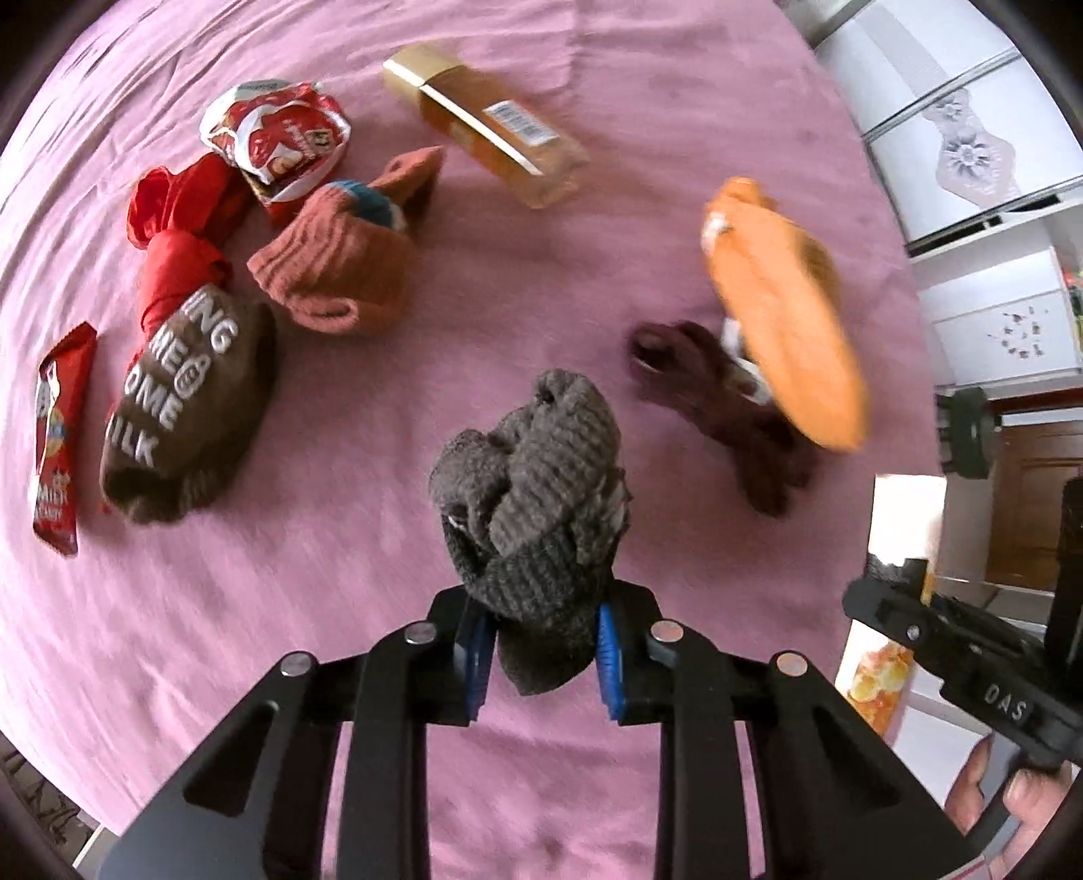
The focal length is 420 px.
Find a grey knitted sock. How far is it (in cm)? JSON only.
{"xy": [535, 487], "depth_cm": 8.1}
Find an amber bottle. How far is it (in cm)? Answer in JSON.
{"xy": [480, 125], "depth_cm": 13.1}
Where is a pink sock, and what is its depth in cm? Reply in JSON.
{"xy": [338, 270], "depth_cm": 10.7}
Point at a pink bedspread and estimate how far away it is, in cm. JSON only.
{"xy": [514, 270], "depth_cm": 15.5}
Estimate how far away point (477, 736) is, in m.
0.143
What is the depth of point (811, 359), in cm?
10.7
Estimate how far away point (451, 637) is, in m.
0.078
